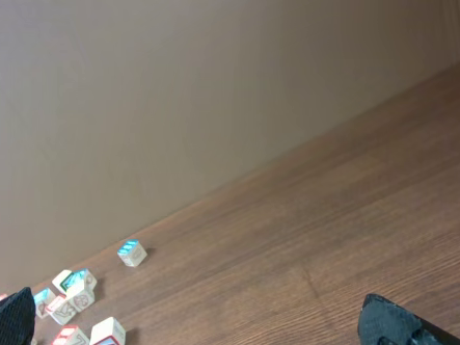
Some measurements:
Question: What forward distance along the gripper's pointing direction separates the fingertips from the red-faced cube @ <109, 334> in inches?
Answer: Approximately 7.9 inches.

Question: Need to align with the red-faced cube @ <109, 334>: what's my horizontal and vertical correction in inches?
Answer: The move is 3.9 inches left and 9.3 inches down.

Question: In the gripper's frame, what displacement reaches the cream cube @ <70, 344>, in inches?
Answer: Measured from the fingertips in the tool frame, the cream cube @ <70, 344> lies 6.1 inches left, 10.7 inches down and 8.5 inches forward.

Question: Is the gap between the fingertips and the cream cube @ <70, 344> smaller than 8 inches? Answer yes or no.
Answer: No

